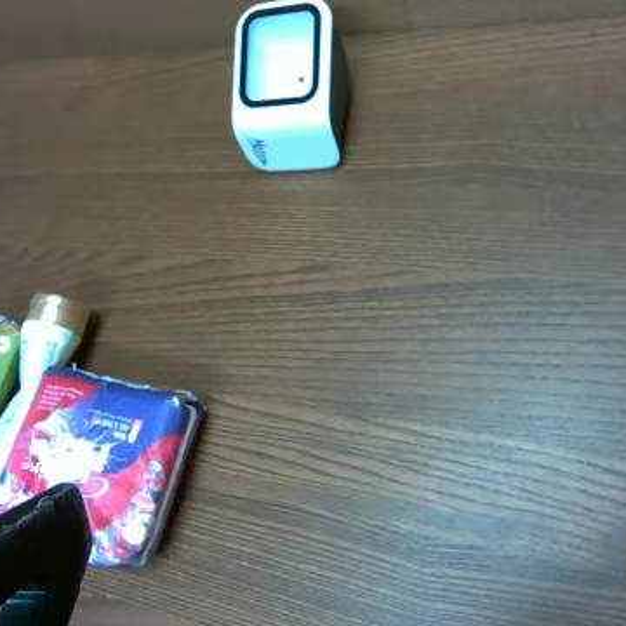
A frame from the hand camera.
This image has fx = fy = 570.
[request] Please tell me the depth of the small white box-shaped scanner at (289, 98) as seen from the camera.
[reply] Approximately 46.4 cm
[request] Sideways, where's the small white box-shaped scanner at (289, 98) compared to the fingertips?
[reply] Left 5.8 cm
[request] Up or down, and how much, to bring the fingers in line with the small white box-shaped scanner at (289, 98) in the wrist camera picture?
[reply] Up 3.7 cm
